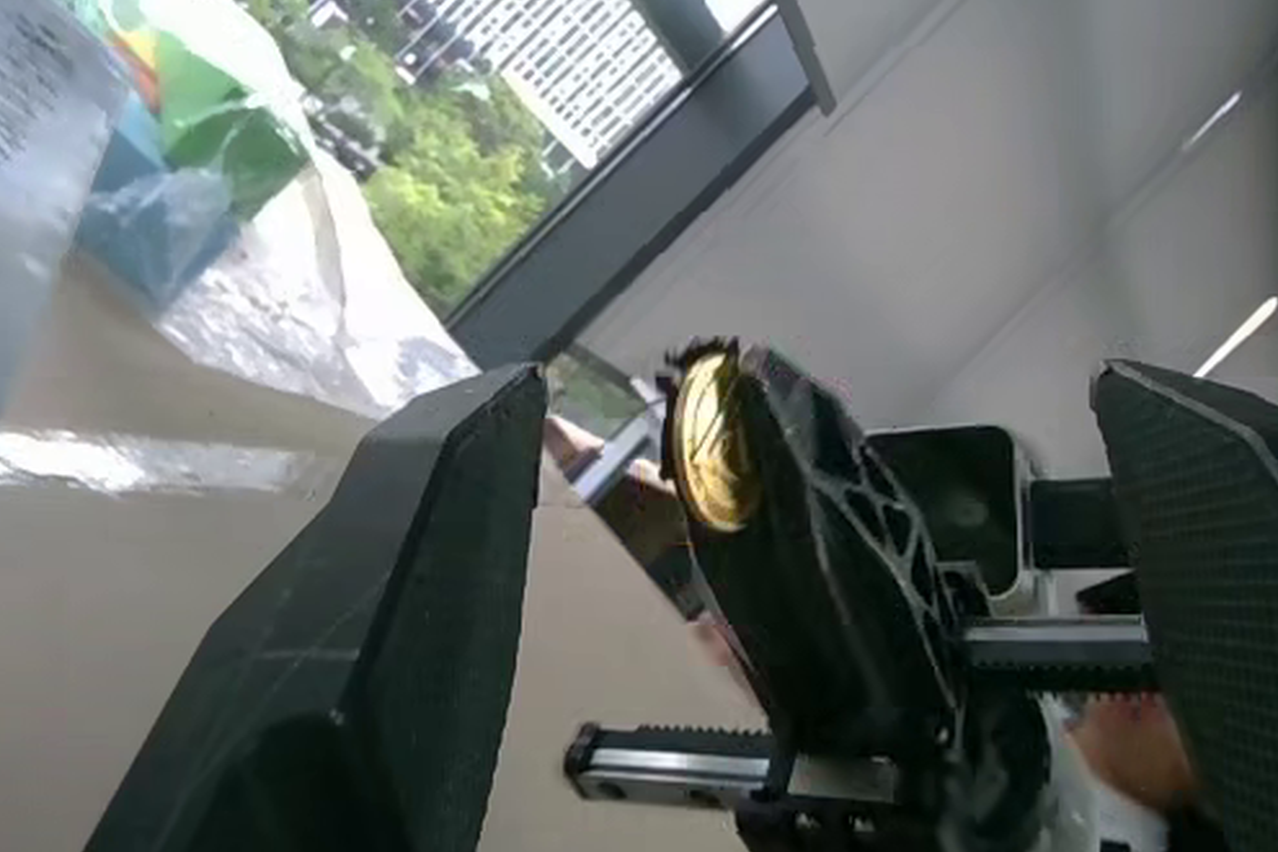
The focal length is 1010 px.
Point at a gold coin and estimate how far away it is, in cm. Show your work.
Location: (719, 489)
Edges: (695, 362), (727, 530)
Size in pixels = sqrt((727 - 695)^2 + (530 - 362)^2) = 171 px
Real size: about 2.3 cm
Depth = focal length * real size / size in pixels = 1010 * 2.3 / 171 = 13.6 cm
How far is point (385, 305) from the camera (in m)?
0.72
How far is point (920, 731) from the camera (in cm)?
14.9
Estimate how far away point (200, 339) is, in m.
0.47
